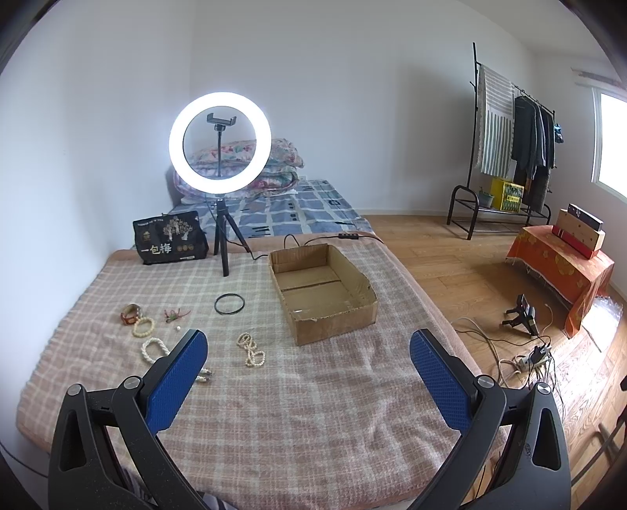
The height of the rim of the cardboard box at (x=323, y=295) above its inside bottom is 5.7 cm.
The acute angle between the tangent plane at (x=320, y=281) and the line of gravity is 88 degrees.
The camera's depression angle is 28 degrees.
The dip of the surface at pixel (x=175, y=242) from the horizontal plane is 77 degrees.
